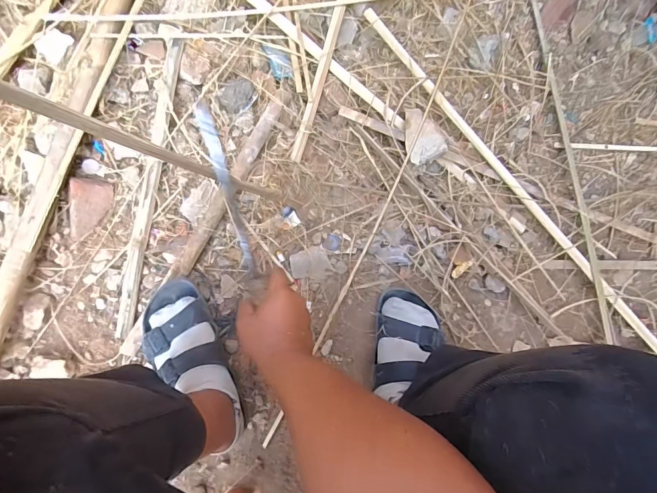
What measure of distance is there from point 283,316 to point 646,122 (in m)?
0.703

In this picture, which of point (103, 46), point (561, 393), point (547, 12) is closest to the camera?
point (561, 393)

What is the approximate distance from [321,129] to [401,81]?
166 mm

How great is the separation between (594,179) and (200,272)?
690 millimetres

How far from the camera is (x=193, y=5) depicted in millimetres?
635

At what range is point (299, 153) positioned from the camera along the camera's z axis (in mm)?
623

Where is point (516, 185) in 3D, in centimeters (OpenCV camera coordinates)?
(30.9, -10.1, 61.7)

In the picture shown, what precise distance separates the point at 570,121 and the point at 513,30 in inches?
7.45

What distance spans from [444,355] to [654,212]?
0.475 m

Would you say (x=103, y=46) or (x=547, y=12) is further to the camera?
(x=547, y=12)

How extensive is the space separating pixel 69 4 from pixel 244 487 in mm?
847

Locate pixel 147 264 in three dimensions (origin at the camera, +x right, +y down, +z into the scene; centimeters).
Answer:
(-30.2, 2.9, 62.7)

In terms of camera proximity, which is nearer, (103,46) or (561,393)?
(561,393)

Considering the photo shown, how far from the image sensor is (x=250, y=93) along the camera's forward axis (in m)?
0.630

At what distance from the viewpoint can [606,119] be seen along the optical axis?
65.1 centimetres

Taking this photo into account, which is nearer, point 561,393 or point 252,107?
point 561,393

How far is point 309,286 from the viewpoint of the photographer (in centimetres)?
63.4

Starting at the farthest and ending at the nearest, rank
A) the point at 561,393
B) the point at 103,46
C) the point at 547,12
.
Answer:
1. the point at 547,12
2. the point at 103,46
3. the point at 561,393

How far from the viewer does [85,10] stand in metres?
0.635

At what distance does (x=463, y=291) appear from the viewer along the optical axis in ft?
2.094

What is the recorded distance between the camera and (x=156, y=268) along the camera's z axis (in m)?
0.629

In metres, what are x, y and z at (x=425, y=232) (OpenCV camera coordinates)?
(0.165, -0.025, 0.641)

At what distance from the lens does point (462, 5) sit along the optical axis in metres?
0.657
